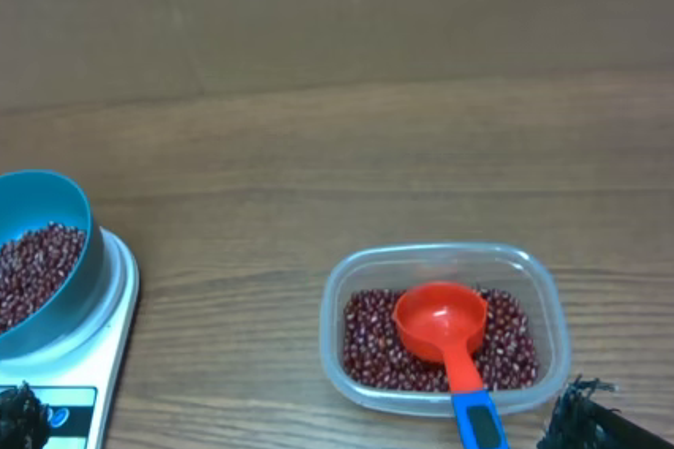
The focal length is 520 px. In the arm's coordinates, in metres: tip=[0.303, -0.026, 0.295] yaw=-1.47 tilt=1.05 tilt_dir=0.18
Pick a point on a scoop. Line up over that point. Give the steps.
Scoop: at (442, 324)
Spot straight below the gripper: below the image
Gap right in the image ≈ 0.070 m
Gap up in the image ≈ 0.142 m
Image right, in the arm's axes = (cos(yaw), sin(yaw)) = (cos(-1.47), sin(-1.47)) = (0.101, -0.995)
Image up, in the arm's axes = (-sin(yaw), cos(yaw)) = (0.995, 0.101)
Move = gap right × image right + gap up × image up = 0.070 × (0.101, -0.995) + 0.142 × (0.995, 0.101) = (0.148, -0.055) m
New position = tip + move = (0.303, -0.026) + (0.148, -0.055) = (0.451, -0.081) m
Distance to move = √(0.148² + (-0.055)²) = 0.158 m
Lined up before moving (within 0.02 m)? 0.158 ≥ 0.02, so no
